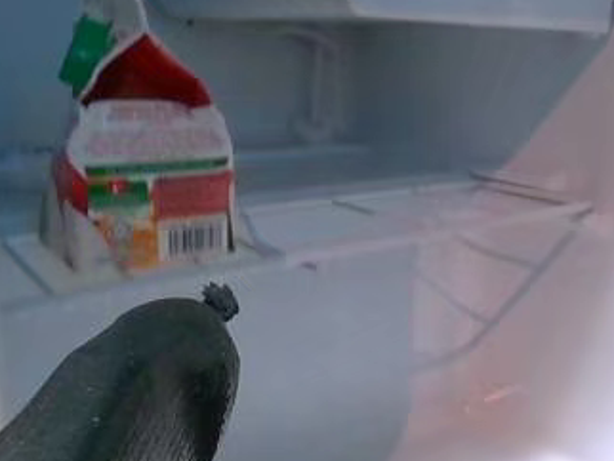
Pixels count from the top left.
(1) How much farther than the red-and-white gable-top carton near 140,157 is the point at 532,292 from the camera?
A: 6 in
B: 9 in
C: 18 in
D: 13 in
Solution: A
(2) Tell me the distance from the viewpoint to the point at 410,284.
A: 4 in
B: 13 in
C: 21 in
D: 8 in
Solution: C
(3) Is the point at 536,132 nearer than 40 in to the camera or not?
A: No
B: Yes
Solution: B
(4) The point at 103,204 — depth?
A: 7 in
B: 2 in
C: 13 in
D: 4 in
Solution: C
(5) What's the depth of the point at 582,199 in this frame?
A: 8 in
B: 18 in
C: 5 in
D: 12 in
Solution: B
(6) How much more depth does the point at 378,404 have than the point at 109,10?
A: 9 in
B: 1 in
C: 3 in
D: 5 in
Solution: A
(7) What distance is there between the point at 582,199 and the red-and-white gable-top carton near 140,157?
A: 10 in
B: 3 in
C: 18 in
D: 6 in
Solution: A
